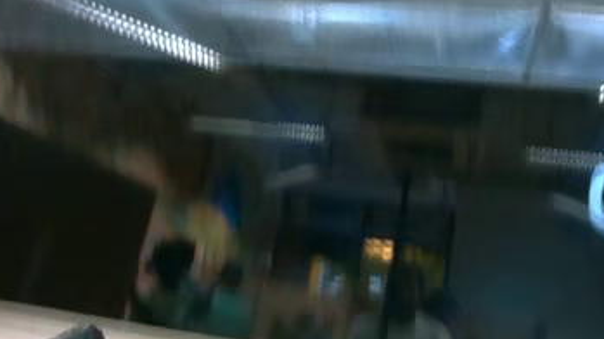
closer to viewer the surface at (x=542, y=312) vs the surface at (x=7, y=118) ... the surface at (x=542, y=312)
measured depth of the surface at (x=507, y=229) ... 77 cm
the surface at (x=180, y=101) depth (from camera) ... 97 cm
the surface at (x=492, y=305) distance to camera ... 74 cm
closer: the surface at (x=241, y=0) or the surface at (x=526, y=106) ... the surface at (x=526, y=106)
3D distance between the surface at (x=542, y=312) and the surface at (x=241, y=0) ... 70 cm
